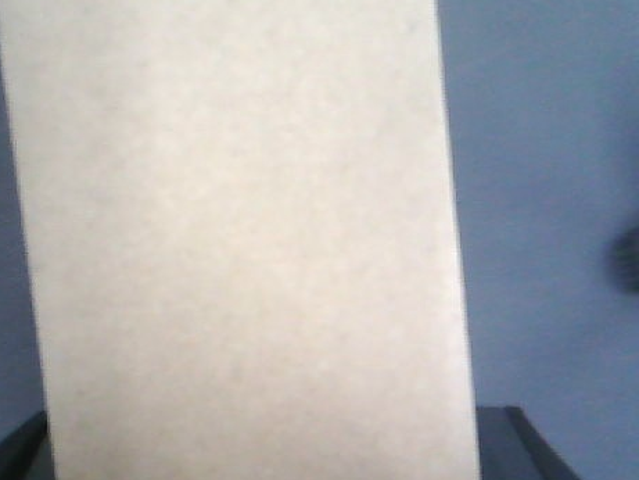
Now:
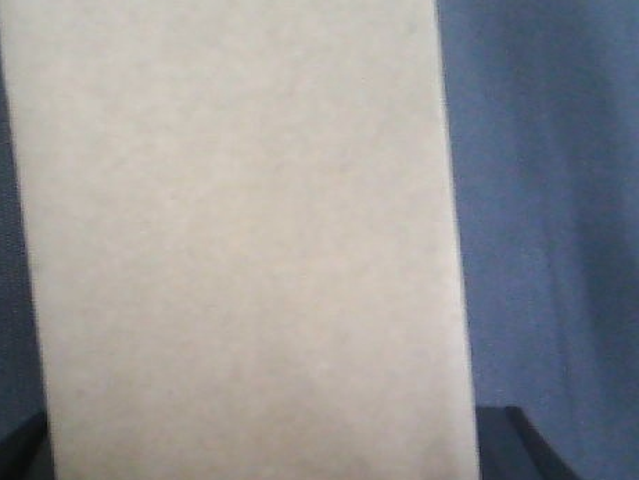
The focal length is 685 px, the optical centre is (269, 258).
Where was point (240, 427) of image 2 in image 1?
moved
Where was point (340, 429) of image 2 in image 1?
moved
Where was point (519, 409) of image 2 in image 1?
on the gripper
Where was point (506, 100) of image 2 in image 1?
[551, 215]
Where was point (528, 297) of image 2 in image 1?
[585, 408]
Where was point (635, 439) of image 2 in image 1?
out of view
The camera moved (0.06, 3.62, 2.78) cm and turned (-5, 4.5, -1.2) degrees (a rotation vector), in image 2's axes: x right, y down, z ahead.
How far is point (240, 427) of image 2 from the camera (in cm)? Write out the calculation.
Same point in image 1: it moved, so can't triangulate
Estimated depth ≈ 7.3 cm
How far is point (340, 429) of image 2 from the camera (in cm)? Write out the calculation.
Same point in image 1: it moved, so can't triangulate
Estimated depth ≈ 7.3 cm
